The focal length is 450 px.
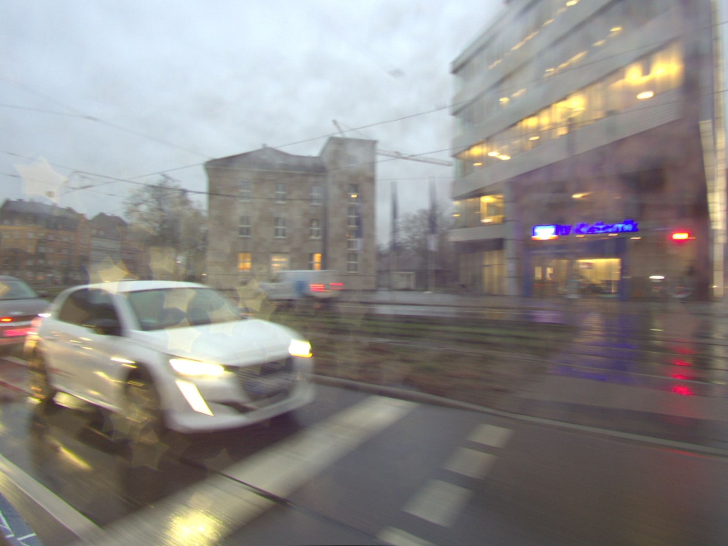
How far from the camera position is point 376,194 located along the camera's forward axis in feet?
157

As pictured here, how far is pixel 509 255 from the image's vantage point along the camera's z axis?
33906mm

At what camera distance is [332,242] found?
46.4 m

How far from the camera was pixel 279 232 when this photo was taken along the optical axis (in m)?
46.5

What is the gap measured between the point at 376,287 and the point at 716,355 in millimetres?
39683

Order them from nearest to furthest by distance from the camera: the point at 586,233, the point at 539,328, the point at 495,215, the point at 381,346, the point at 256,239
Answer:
the point at 381,346 < the point at 539,328 < the point at 586,233 < the point at 495,215 < the point at 256,239

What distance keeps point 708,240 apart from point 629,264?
4114mm

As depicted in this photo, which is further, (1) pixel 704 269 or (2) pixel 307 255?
(2) pixel 307 255

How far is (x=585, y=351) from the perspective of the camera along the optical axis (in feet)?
29.3

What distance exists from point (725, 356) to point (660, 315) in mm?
10741

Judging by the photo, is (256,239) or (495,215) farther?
(256,239)

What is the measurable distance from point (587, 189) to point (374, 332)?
1146 inches

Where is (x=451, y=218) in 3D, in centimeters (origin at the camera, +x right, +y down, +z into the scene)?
(1396, -847, 7321)

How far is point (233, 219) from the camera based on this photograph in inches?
1783

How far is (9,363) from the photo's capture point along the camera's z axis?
8182 mm

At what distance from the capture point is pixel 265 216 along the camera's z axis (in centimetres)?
4609

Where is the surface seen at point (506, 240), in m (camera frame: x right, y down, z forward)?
(10.51, -2.35, 34.03)

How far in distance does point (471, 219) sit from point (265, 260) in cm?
2074

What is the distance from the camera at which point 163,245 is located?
6513 centimetres

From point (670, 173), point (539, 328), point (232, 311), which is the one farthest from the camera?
point (670, 173)

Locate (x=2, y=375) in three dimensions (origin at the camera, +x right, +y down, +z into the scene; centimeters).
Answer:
(-588, 161, 718)

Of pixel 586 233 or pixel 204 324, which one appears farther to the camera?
pixel 586 233

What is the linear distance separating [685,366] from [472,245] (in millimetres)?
34877
